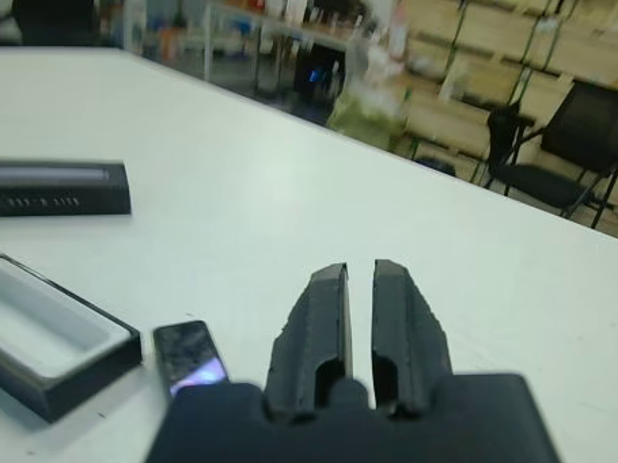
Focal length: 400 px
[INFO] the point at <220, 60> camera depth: 457 cm.
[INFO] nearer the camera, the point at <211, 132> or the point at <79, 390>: The point at <79, 390>.
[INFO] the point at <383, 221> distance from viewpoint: 43 cm.
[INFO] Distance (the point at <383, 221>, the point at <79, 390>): 32 cm.
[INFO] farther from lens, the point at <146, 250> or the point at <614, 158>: The point at <614, 158>.
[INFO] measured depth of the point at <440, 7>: 283 cm.
